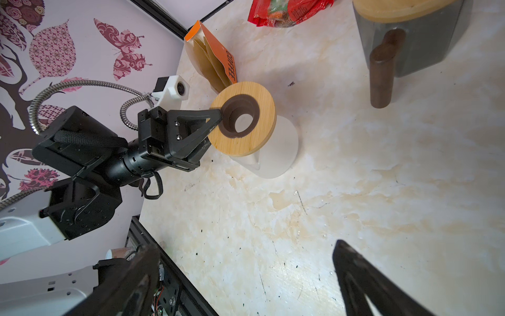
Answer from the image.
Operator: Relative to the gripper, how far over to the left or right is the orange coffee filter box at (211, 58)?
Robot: Left 0.069 m.
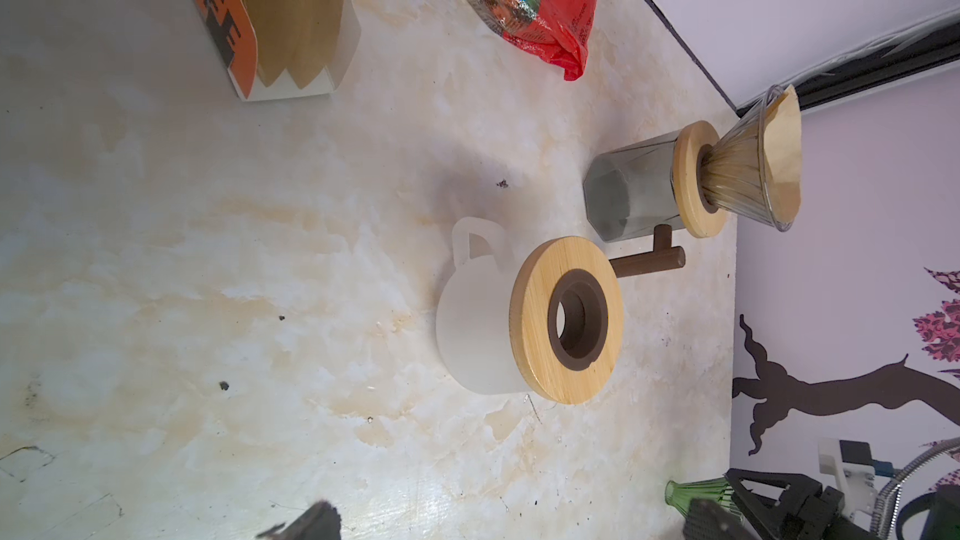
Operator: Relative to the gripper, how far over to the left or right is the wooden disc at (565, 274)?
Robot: Right 0.036 m.
